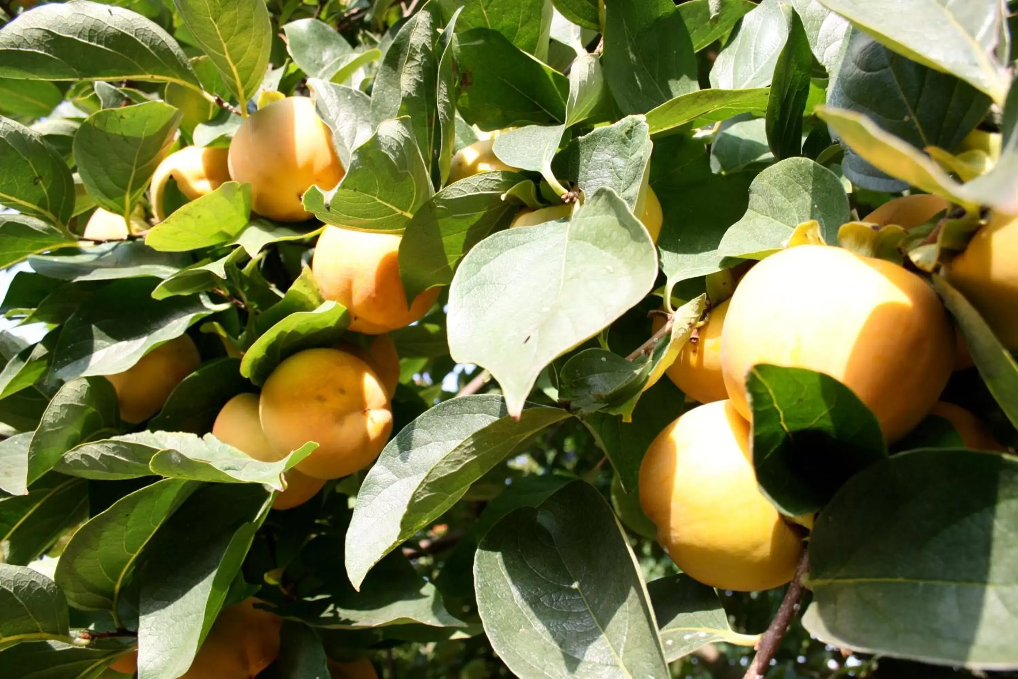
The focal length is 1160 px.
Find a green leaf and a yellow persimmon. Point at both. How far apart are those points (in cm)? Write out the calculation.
Green leaf: at (548, 289), depth ≈ 35.7 cm
Yellow persimmon: at (841, 331), depth ≈ 34.0 cm
Difference in the image plane ≈ 8.6 cm
Depth difference = 35.7 − 34.0 = 1.7 cm
Straight-line distance = √(difference in the image plane² + depth difference²) = √(8.6² + 1.7²) = 8.8 cm
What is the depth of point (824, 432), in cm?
34.5
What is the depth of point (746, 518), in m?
0.375
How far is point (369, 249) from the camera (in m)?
0.496
